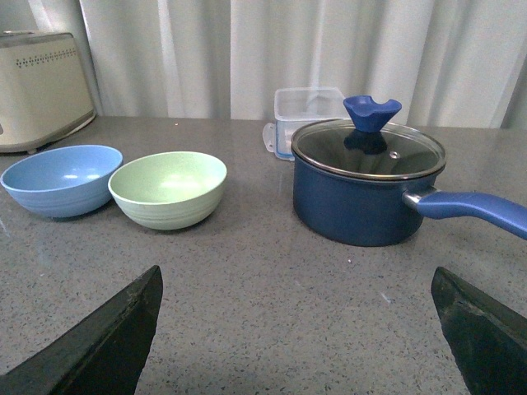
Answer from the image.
[request] lateral delta fingertips to the green bowl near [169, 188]
Measure in cm.
[reply] Left by 13.5 centimeters
[request] Is the gripper going to be short of the green bowl even after moving 51 centimeters in the direction it points? Return a boolean.
[reply] False
[request] Tell me whether the dark blue lidded pot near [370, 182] sits left of the fingers. Return a boolean.
[reply] False
[request] Along the approach axis only, how far from the fingertips to the dark blue lidded pot? Measure in cm.
[reply] About 19.8 centimeters
